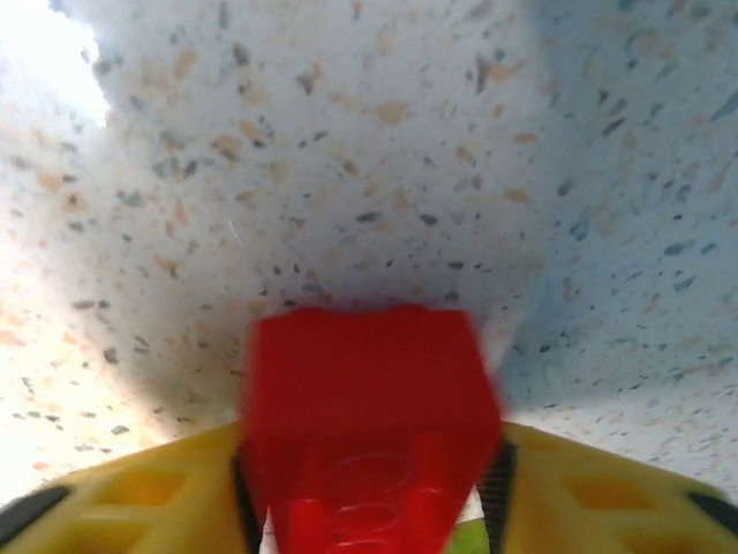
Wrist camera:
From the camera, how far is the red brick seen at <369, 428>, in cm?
~5.8 cm.
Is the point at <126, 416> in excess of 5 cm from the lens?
Yep.
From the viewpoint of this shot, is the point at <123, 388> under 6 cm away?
Nope.
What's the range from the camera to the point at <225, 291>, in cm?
~6.6 cm.
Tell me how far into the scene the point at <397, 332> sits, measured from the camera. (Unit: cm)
~6.8 cm.
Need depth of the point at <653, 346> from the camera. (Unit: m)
~0.088 m.
